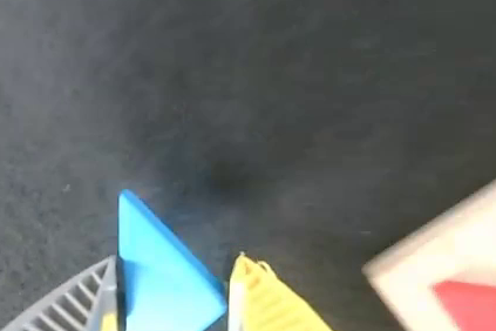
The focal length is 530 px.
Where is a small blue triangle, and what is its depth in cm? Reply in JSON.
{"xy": [175, 297], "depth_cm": 12.2}
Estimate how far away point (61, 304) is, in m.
0.11
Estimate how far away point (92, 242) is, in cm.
16.1
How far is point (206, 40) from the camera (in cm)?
13.9
